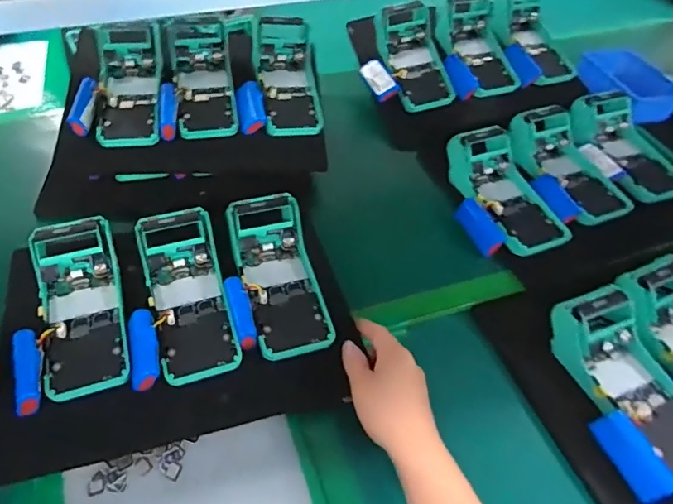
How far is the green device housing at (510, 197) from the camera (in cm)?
60.3
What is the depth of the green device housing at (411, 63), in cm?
75.4
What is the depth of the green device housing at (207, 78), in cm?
64.5
